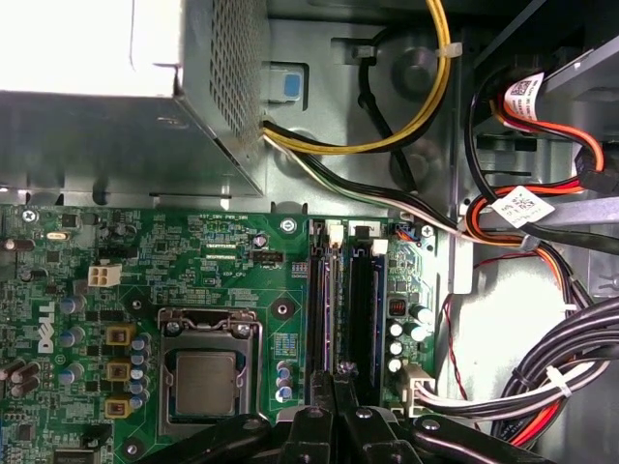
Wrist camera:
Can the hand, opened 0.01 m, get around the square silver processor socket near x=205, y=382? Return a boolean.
False

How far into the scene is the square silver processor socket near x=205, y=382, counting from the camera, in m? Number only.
0.192

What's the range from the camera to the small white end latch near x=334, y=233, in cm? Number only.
19.2

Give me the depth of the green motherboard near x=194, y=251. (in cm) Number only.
19.8

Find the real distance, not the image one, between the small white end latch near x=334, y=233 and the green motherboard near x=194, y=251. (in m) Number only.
0.072

